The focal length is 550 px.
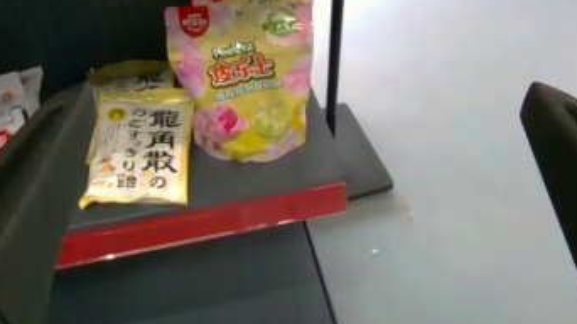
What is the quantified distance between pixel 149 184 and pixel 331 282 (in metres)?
0.603

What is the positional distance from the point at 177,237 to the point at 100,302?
445mm

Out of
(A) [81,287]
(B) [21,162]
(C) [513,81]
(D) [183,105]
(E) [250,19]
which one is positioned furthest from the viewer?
(C) [513,81]

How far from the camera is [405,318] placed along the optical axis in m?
1.149

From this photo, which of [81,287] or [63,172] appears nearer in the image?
[63,172]

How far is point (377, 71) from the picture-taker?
1592 millimetres

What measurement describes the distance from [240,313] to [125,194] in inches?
18.11

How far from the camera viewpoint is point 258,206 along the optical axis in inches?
27.92

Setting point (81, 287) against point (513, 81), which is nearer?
point (81, 287)

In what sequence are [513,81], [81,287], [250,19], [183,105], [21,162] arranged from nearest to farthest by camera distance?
[21,162], [250,19], [183,105], [81,287], [513,81]

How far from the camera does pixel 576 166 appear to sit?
0.107 meters

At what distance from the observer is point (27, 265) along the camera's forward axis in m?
0.089

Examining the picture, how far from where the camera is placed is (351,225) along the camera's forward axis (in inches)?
50.11

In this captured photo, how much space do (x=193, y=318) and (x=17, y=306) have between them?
1003mm

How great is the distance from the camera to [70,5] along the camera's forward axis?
0.774m

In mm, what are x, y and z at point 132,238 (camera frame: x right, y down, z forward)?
(-193, 95, 686)

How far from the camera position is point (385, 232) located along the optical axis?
126.9 centimetres

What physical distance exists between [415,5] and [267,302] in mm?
1140

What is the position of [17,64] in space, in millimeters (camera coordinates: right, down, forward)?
(-411, -147, 818)

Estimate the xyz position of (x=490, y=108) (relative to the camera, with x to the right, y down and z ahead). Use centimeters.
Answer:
(54.5, -14.5, 152.7)

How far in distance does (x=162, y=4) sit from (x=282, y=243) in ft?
1.801

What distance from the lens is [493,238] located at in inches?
50.19

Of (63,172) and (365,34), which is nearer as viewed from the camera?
(63,172)
